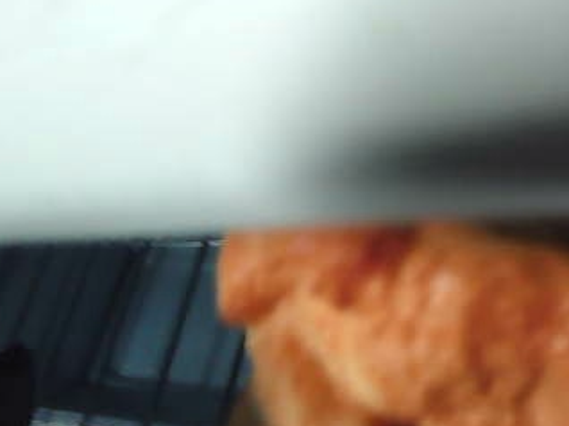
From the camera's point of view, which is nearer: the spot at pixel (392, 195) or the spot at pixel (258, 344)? The spot at pixel (392, 195)
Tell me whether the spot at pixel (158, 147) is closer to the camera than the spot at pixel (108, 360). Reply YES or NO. YES
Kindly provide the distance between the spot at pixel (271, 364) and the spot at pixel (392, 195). Around 0.033 meters
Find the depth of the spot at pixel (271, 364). Around 0.085 meters
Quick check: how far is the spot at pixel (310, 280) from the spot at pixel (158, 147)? Around 0.028 meters
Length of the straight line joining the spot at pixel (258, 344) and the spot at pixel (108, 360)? Around 0.226 meters
